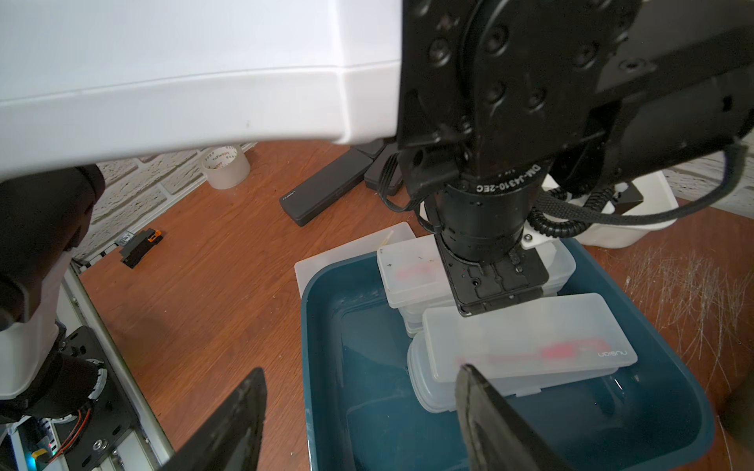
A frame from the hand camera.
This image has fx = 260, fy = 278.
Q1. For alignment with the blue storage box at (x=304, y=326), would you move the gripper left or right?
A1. Left.

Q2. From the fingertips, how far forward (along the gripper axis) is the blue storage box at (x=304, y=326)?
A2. 0.164 m.

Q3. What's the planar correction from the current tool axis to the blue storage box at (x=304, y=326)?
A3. Left by 0.071 m and down by 0.140 m.

